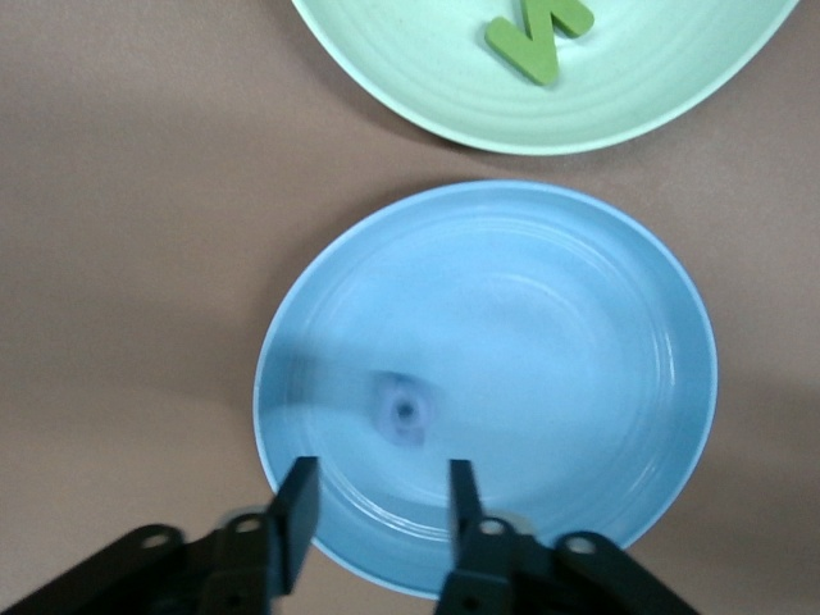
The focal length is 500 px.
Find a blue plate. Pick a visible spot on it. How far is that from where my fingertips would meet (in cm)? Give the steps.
Where the fingertips would meet: at (382, 500), depth ≈ 16.4 cm
Blue plate: at (577, 383), depth ≈ 23.2 cm
Forward = object depth - fingertip depth = 23.2 - 16.4 = 6.8 cm
Right of the fingertips ≈ 8.7 cm
Down from the fingertips ≈ -2.9 cm
Straight-line distance = √(forward² + right² + down²) = √(6.8² + 8.7² + (-2.9)²) = 11.4 cm
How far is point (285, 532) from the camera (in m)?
0.128
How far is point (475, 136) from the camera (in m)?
0.179
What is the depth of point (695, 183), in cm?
21.1
